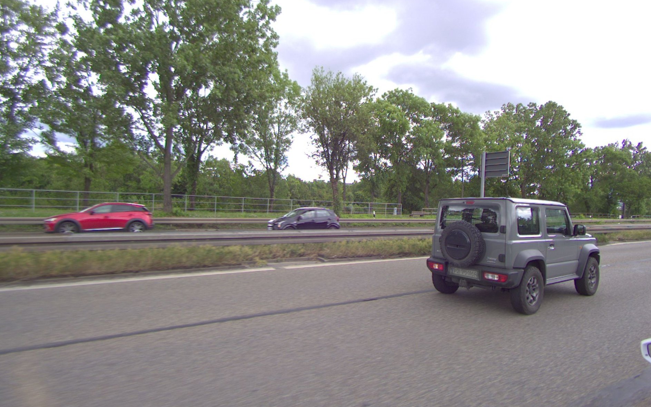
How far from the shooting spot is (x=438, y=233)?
15.0ft

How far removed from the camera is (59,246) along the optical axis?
6961mm

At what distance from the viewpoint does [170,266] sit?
7.56 meters

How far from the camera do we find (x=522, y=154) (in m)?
46.0

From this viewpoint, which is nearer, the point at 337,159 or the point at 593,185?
the point at 337,159

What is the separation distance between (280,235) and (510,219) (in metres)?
6.22

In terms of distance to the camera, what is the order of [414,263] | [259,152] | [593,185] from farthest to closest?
1. [593,185]
2. [259,152]
3. [414,263]

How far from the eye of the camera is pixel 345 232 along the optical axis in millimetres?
10844

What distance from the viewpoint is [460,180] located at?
187 ft

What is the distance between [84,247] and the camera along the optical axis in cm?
692

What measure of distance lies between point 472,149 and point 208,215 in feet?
111

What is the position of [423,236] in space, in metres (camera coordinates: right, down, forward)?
(1.30, 0.42, 4.49)

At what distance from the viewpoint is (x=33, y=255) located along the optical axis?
23.2 ft

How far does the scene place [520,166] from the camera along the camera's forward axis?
55.2 m

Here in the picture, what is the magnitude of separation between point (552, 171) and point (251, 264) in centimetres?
5260

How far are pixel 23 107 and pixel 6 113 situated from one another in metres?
2.48

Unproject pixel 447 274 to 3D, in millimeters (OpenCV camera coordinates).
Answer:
(1583, 887, 4390)

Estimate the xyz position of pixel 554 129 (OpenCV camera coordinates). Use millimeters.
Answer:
(34619, -10751, 51207)

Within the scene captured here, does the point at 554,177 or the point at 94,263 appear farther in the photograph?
the point at 554,177

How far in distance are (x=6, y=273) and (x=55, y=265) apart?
710mm

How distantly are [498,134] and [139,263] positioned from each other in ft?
163

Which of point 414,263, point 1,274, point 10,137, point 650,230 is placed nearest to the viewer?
point 414,263

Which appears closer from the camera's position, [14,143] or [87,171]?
[14,143]
